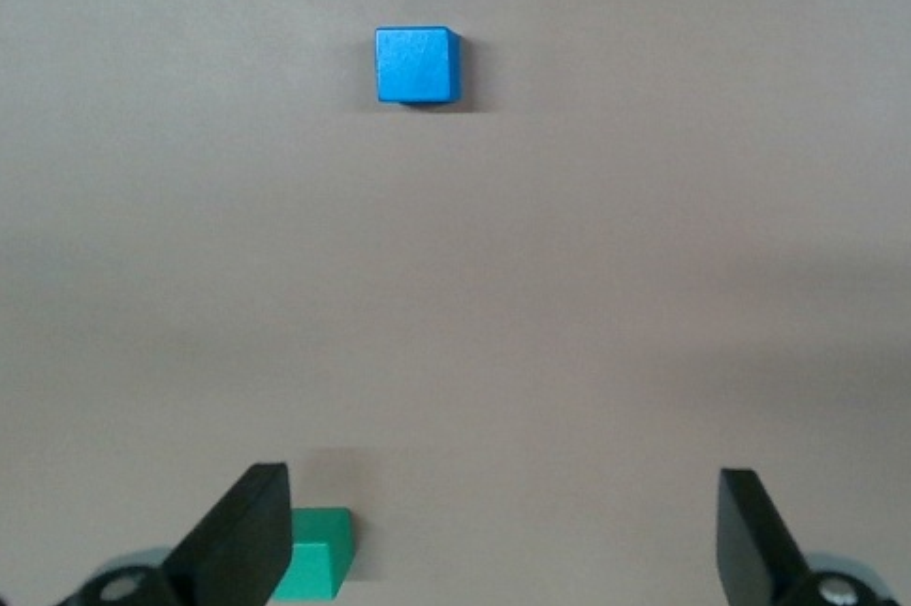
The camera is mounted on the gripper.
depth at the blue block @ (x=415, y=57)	48.5cm.
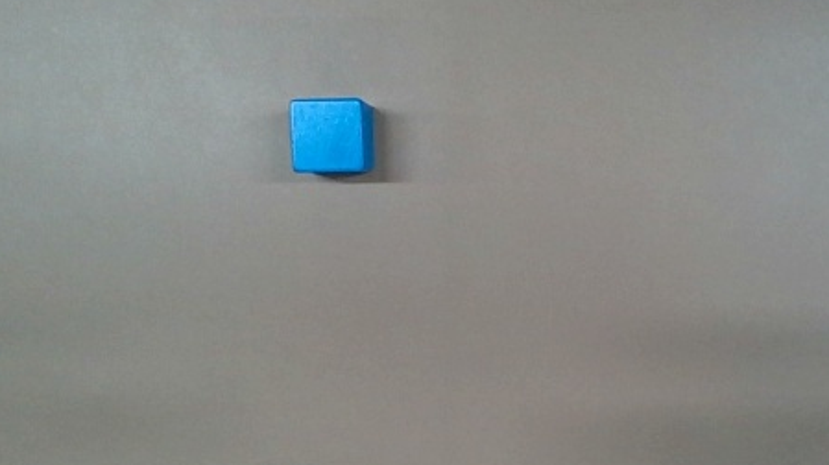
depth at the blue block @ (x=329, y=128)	48.5cm.
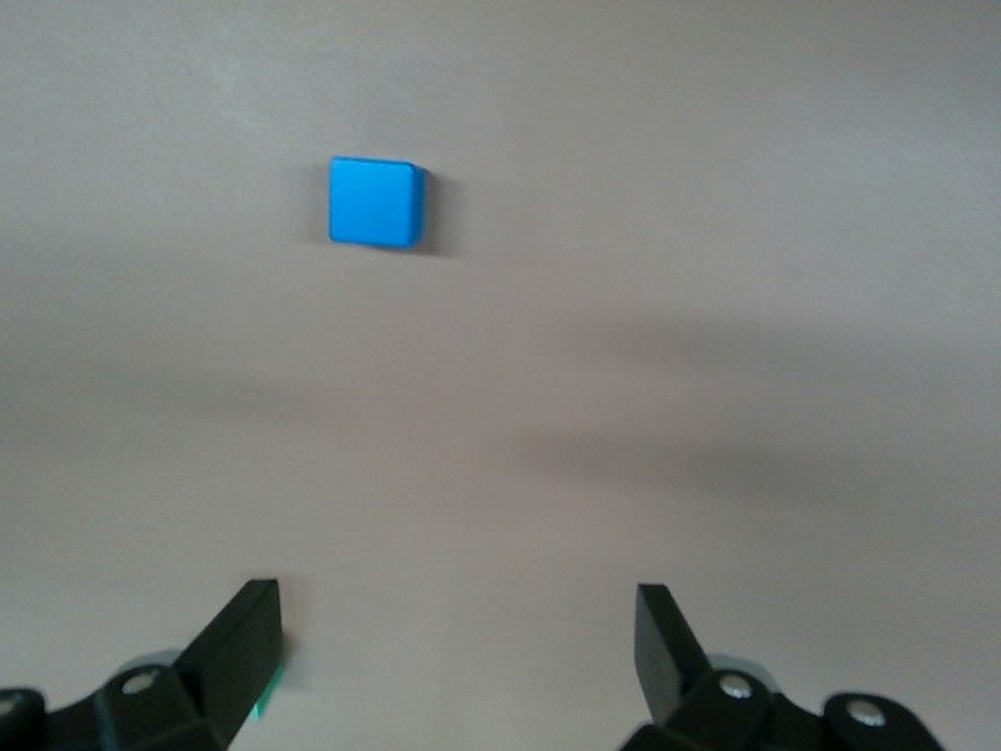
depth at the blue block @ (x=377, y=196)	35.1cm.
